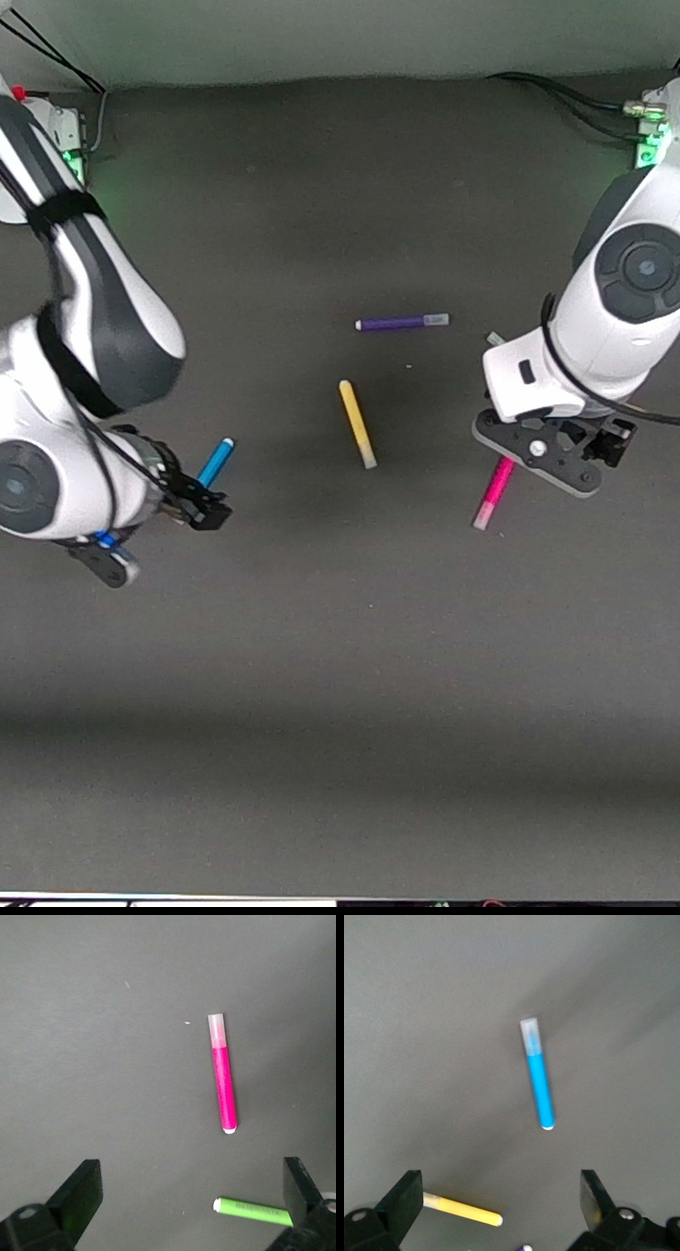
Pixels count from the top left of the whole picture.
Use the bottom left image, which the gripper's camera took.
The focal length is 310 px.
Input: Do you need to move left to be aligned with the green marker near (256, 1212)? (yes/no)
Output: no
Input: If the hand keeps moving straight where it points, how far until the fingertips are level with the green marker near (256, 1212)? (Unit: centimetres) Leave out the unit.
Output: 19.3
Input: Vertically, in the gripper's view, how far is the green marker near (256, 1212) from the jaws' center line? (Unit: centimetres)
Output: down 13.4
